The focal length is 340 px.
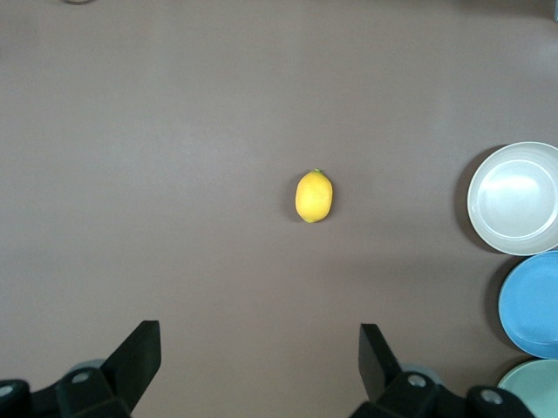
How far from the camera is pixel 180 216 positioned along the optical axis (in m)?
0.627

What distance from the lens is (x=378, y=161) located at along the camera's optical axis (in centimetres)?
60.5

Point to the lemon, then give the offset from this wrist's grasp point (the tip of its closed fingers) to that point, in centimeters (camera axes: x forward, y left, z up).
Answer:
(314, 196), offset (39.4, -6.4, 8.9)

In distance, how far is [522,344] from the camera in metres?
0.596

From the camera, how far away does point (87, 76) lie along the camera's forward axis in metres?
0.615

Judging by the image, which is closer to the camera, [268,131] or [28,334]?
[268,131]

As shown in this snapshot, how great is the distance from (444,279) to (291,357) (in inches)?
12.47

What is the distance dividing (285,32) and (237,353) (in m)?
0.595

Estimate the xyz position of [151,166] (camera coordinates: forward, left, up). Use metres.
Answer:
(0.623, 0.241, 0.085)

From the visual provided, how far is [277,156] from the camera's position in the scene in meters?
0.612

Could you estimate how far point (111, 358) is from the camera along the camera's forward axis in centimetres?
11.7

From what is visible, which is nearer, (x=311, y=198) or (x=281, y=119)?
(x=311, y=198)

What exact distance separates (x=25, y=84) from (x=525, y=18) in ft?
2.950

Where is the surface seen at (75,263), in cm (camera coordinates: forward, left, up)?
(64.2, 39.5, -9.7)

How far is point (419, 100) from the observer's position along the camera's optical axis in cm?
59.5

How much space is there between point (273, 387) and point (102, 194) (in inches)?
19.23

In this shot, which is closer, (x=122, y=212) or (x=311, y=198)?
(x=311, y=198)

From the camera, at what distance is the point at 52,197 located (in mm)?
634
